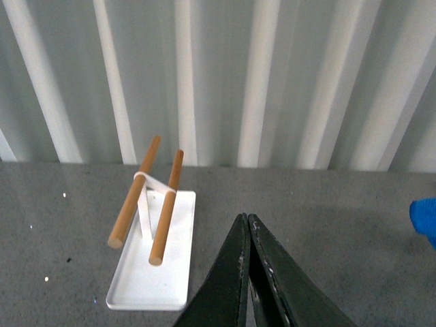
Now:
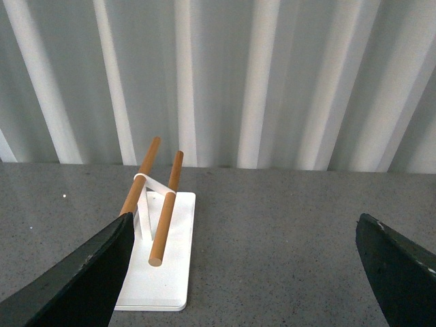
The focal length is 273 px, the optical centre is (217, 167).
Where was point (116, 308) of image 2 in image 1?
[117, 308]
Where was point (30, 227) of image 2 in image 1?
[30, 227]
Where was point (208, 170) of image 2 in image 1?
[209, 169]
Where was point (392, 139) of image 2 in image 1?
[392, 138]
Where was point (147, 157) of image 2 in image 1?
[147, 156]
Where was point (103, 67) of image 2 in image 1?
[103, 66]
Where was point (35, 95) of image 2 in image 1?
[34, 94]
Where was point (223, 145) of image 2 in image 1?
[223, 144]
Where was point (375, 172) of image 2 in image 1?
[376, 171]
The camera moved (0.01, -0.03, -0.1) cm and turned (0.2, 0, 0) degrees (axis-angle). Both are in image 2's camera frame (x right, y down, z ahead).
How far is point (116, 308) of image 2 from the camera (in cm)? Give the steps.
In image 1: (117, 308)
Lens distortion: small
With the camera's turn undone = (117, 308) rotated by (-0.2, 0, 0) degrees = (117, 309)
Disparity in x = 117 - 116 = 1 px, too small to triangulate
Depth: about 36.1 cm
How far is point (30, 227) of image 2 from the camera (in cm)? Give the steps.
In image 1: (30, 227)
Lens distortion: small
With the camera's turn undone = (30, 227) rotated by (-0.2, 0, 0) degrees = (30, 228)
Disparity in y = 228 - 227 = 1 px, too small to triangulate
Depth: about 48.7 cm
